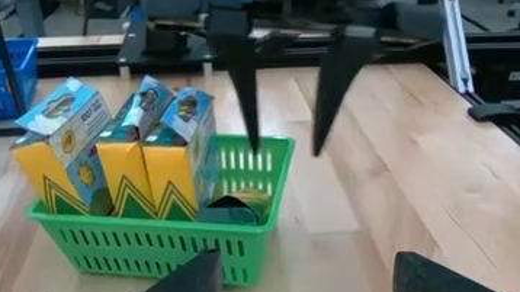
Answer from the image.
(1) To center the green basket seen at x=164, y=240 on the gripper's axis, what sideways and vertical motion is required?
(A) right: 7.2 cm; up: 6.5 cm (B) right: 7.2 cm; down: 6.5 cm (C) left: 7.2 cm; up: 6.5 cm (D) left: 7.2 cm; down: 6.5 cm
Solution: (D)
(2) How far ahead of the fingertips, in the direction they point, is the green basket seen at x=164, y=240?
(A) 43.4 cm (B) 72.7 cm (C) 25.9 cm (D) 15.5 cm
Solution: (D)
